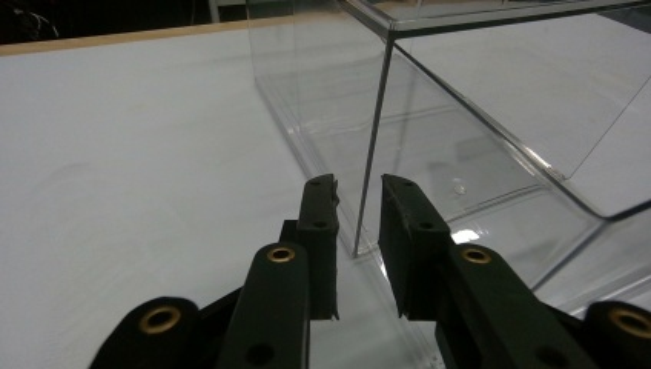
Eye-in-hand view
<question>Taking pixel (x=421, y=288) as the closer one, how much farther is pixel (x=587, y=166)?
A. 0.15 meters
B. 0.05 meters
C. 0.27 meters
D. 0.09 meters</question>
<answer>A.</answer>
<question>Estimate how far from the lens pixel (x=313, y=169) is.
A. 0.14 meters
B. 0.21 meters</question>
<answer>B.</answer>
<question>What's the distance from my viewpoint to pixel (x=226, y=65)?
A. 0.10 meters
B. 0.18 meters
C. 0.31 meters</question>
<answer>C.</answer>
<question>depth check: pixel (x=590, y=192) vs pixel (x=71, y=282), which is farther
A. pixel (x=71, y=282)
B. pixel (x=590, y=192)</question>
<answer>B.</answer>
<question>Is the separation between pixel (x=564, y=297) and the camera under 0.22 meters?
A. Yes
B. No</question>
<answer>A.</answer>
<question>how far apart pixel (x=71, y=282) and pixel (x=587, y=166)
A. 0.18 meters
B. 0.32 meters
C. 0.10 meters</question>
<answer>B.</answer>
